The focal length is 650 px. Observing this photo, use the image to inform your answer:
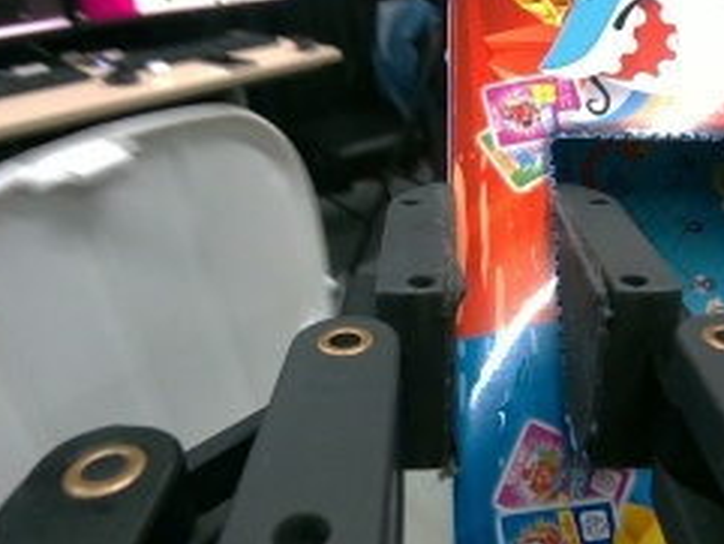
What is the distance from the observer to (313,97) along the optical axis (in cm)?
224.9

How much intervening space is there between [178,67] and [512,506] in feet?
5.897

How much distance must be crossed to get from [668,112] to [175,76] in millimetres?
1694

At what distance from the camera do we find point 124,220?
0.618 ft

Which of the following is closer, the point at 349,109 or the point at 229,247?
the point at 229,247

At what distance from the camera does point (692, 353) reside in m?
0.067

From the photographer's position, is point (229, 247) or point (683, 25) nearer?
point (683, 25)

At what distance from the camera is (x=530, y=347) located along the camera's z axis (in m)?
0.095

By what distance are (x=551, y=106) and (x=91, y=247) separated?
0.413ft

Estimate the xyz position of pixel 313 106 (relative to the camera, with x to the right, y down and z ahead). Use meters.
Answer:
(-0.158, -0.565, 2.262)

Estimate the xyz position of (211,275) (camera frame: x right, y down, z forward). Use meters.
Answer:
(-0.048, 0.001, 0.220)

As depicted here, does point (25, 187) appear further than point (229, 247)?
No

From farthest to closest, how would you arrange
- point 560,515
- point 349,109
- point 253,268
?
point 349,109 → point 253,268 → point 560,515

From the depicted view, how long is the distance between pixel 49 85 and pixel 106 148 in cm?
168.2

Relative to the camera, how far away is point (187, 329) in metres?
0.215

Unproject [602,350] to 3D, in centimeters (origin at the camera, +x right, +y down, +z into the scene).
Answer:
(2.9, 1.0, 7.7)

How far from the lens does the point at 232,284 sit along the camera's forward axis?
230 millimetres

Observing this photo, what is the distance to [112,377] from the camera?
19.3cm

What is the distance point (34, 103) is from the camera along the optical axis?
155.2 cm

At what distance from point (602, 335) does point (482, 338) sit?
2.4cm

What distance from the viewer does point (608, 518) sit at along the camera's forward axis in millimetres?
86

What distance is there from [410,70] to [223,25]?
0.572 m

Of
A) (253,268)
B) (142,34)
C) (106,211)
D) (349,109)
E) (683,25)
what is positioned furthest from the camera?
(349,109)
